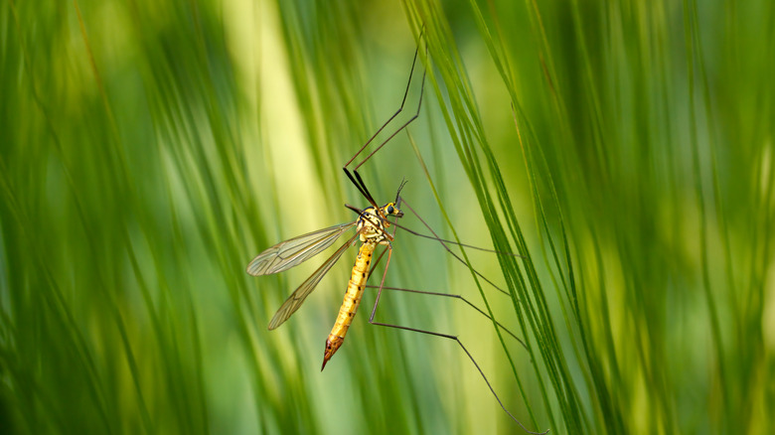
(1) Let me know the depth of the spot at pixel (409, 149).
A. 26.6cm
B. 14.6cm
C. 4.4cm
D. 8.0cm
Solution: D
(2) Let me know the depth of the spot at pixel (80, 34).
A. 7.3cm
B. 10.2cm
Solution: A
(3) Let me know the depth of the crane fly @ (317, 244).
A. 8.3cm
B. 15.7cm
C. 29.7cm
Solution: A
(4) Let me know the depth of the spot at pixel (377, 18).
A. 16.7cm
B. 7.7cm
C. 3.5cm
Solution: B
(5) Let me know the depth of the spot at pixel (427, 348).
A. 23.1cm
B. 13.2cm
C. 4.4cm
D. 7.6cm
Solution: D
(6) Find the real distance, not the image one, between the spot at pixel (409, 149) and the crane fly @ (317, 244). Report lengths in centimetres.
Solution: 1.4cm.
